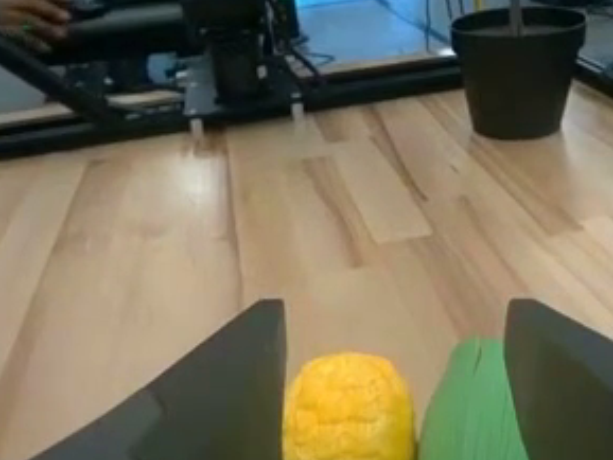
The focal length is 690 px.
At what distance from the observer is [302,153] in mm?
641

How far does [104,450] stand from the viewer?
0.062 m

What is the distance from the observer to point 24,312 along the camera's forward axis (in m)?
0.448

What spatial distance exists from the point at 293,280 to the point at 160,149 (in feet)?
1.021

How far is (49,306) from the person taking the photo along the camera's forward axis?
1.475 feet

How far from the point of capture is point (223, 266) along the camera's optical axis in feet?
1.545

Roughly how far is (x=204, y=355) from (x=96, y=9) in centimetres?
106.0

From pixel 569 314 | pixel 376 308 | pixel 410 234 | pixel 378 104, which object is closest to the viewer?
pixel 569 314

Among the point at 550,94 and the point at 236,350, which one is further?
the point at 550,94

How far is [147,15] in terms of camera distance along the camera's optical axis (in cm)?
102.9

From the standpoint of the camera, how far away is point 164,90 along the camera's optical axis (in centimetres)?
84.7

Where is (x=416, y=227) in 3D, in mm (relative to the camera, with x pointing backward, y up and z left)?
(-484, 2, -79)

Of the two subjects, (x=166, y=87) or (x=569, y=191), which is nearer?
(x=569, y=191)

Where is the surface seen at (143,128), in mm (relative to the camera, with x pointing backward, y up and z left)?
(-728, 107, 170)

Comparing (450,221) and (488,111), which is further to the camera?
(488,111)

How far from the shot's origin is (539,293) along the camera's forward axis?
39.8 cm

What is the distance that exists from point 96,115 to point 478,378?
0.595m

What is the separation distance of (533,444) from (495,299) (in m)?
0.313

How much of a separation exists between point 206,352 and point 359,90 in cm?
68.7

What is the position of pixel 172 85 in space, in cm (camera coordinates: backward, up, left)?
(-84.7, 17.7, 16.3)

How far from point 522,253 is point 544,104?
7.94 inches

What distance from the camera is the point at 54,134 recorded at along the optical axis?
0.720 metres

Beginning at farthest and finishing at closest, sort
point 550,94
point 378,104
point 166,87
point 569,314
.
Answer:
point 166,87
point 378,104
point 550,94
point 569,314
